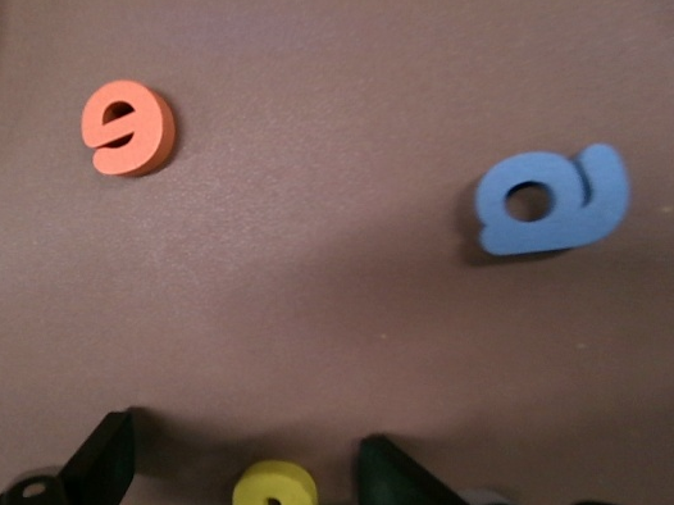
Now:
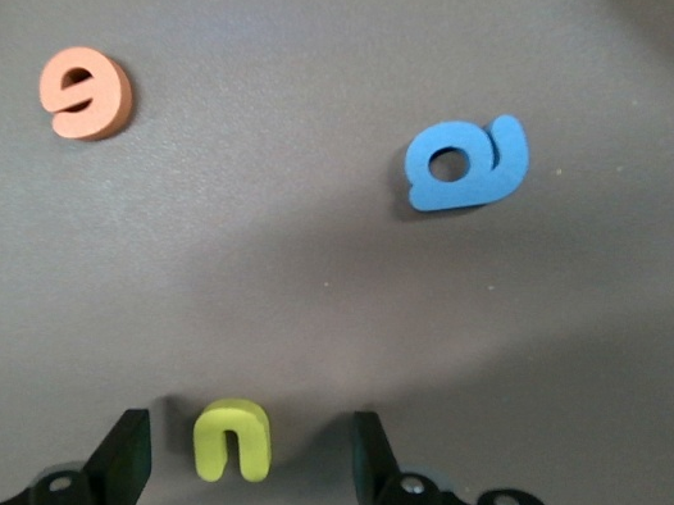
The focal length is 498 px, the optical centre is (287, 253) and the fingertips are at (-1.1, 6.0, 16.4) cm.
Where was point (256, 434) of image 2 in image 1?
out of view
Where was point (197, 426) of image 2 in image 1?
[237, 491]
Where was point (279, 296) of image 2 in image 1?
[330, 348]
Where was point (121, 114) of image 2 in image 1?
[162, 149]
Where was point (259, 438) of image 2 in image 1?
out of view
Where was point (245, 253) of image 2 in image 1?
[293, 298]
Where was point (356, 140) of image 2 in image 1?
[419, 174]
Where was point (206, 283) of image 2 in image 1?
[250, 331]
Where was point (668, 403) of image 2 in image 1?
out of view
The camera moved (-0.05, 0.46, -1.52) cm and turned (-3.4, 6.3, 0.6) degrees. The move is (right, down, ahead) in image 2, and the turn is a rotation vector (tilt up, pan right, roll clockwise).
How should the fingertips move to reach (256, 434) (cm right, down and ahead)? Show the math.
Match in image 1: out of view, so can't triangulate
Estimated depth ≈ 15.2 cm
Right of the camera = (x - centre x) * depth / focal length = (256 - 287) * 15.2 / 498 = -0.9 cm
Down from the camera = (y - centre y) * depth / focal length = (434 - 253) * 15.2 / 498 = 5.5 cm
From the fingertips = (right, down, depth) - fingertips = (-0.9, 5.5, 15.2) - (-1.1, 6.0, 16.4) = (0.2, -0.5, -1.2) cm
Would closing now pinch that exact spot? yes
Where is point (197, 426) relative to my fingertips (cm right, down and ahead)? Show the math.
Match in image 1: (237, 491)
Lens distortion: small
With the camera's turn undone = (237, 491) rotated by (3.4, -6.3, -0.6) degrees = (185, 460)
Shift in y = 460 - 426 = 34 px
Pixels from centre = 460 - 253 = 207 px
Depth = (focal length * move down - pixels from centre * move ahead) / shift = (498 * 0.46 - 207 * (-1.52)) / 34 = (229.08 - (-314.64)) / 34 = 543.72 / 34 = 16.0 cm
Right of the camera = (x - centre x) * depth / focal length = (197 - 287) * 16.0 / 498 = -2.9 cm
Down from the camera = (y - centre y) * depth / focal length = (426 - 253) * 16.0 / 498 = 5.6 cm
From the fingertips = (right, down, depth) - fingertips = (-2.9, 5.6, 16.0) - (-1.1, 6.0, 16.4) = (-1.8, -0.4, -0.4) cm
Would closing now pinch that exact spot? yes
